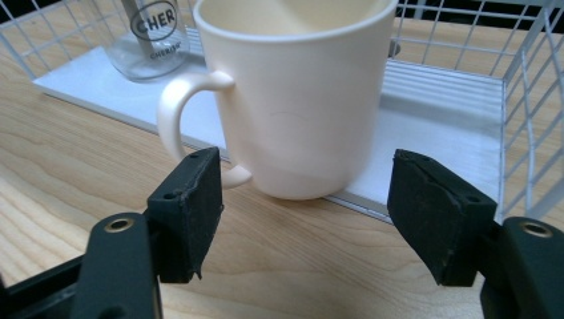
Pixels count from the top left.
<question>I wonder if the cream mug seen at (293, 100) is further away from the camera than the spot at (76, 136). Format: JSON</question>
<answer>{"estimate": false}</answer>
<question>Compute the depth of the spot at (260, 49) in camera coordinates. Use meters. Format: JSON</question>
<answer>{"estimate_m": 0.100}</answer>
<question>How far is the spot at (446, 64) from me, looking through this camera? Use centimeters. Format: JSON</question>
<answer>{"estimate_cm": 27.0}</answer>
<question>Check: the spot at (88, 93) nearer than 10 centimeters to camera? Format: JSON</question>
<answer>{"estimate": false}</answer>
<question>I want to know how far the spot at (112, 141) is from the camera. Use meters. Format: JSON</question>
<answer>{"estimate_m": 0.231}</answer>
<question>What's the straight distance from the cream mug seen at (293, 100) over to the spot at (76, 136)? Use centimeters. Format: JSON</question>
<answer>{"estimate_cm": 21.6}</answer>
